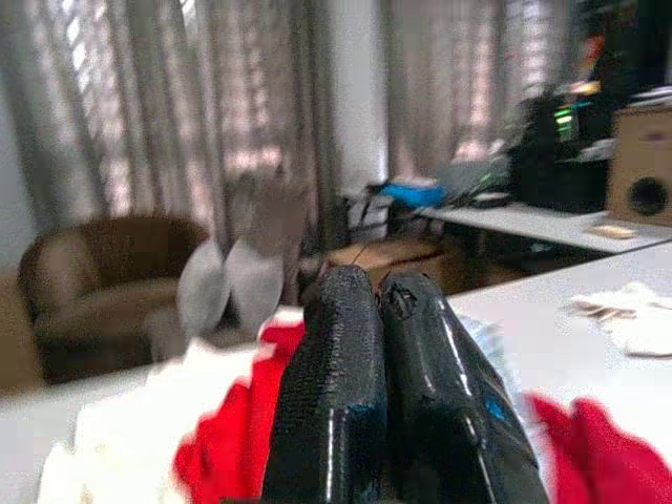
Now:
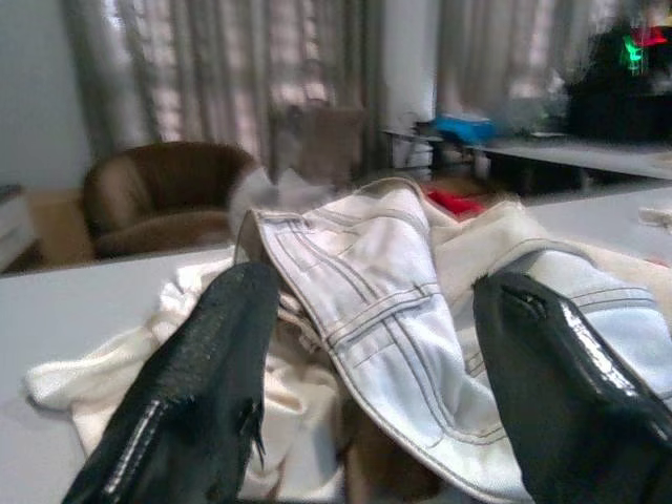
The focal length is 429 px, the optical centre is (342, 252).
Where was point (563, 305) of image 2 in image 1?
on the gripper
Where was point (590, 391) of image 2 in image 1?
on the gripper
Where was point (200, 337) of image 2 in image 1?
on the gripper
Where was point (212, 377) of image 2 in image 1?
on the gripper
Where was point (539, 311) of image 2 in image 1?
on the gripper
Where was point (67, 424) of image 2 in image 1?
out of view
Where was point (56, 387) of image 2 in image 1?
out of view
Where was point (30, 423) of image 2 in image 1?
out of view
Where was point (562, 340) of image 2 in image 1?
on the gripper
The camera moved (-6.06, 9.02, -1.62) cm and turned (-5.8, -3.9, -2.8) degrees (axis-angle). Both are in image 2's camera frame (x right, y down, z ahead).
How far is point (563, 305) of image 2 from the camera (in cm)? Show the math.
Same point in image 1: it moves with the camera, so can't triangulate
Depth by eye ~ 7.9 cm
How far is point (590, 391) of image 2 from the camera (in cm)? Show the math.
Same point in image 1: it moves with the camera, so can't triangulate
Depth by eye ~ 6.4 cm
